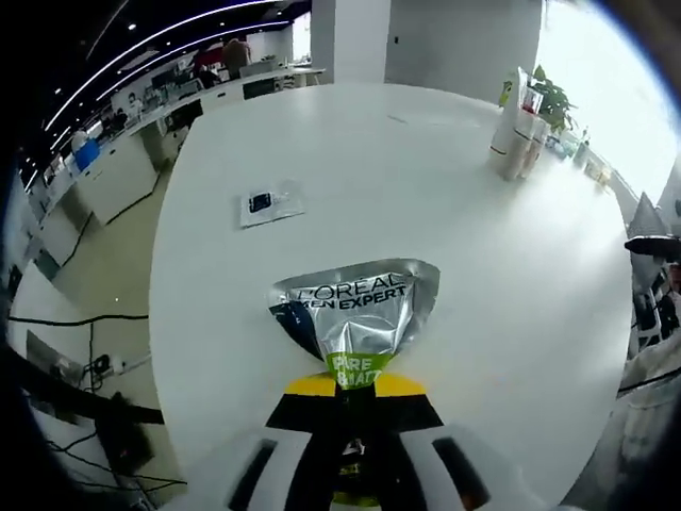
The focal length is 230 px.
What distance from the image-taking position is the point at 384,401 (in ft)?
0.251

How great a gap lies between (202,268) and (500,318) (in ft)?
0.804

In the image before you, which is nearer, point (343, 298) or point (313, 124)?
point (343, 298)

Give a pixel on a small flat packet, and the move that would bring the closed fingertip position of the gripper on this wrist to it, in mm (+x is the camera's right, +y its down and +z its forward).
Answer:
[270, 202], offset (-78, -118, 85)

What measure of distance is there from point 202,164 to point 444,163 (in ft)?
1.221

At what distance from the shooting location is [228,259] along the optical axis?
0.549ft

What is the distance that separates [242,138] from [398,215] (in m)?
0.331

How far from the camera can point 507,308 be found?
14.9cm

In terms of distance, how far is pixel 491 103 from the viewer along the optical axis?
3.153 ft

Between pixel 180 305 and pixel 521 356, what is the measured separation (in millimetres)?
269

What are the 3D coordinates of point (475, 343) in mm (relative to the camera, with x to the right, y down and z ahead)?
(86, 51, 133)

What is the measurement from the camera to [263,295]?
150mm

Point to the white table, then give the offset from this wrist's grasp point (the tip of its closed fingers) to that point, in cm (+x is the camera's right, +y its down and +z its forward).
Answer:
(479,277), offset (11.0, -4.4, 4.1)

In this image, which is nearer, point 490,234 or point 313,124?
point 490,234

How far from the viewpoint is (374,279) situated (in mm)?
115

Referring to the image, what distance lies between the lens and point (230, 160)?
10.81 inches

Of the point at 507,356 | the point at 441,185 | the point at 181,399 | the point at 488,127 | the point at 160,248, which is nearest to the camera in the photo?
the point at 181,399

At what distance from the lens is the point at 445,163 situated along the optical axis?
0.275m

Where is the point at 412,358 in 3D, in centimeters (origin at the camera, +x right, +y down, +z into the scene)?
(3.8, 5.5, 12.8)

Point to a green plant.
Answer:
(550, 101)
